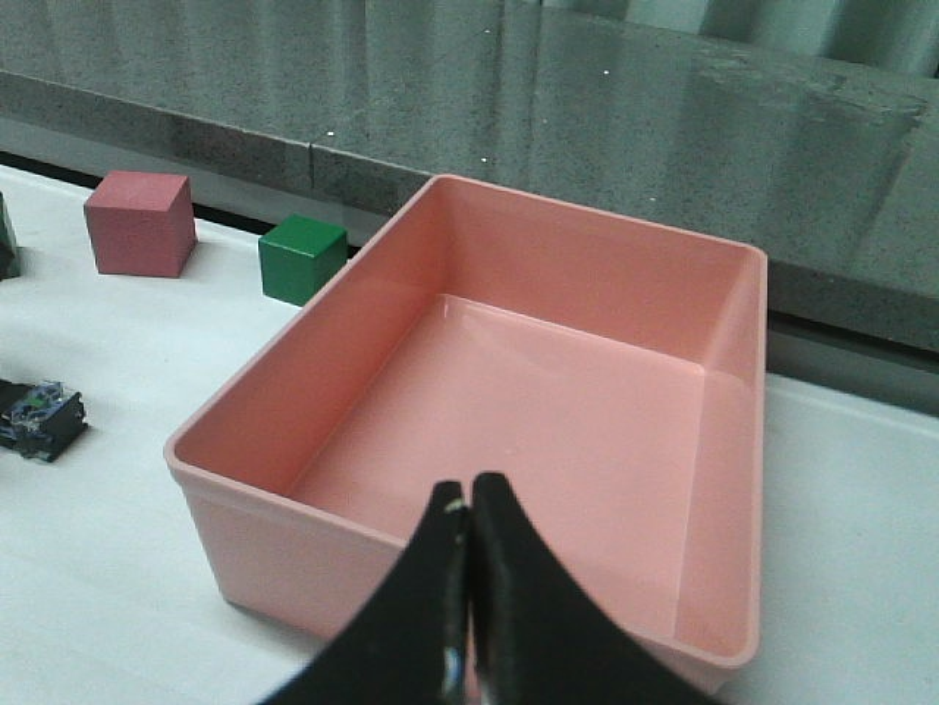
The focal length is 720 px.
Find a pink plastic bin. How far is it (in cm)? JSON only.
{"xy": [568, 348], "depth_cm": 54.2}
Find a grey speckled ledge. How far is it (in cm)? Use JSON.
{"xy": [344, 102], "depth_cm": 63.8}
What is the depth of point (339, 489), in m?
0.412
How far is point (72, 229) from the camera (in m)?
0.604
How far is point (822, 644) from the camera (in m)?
0.372
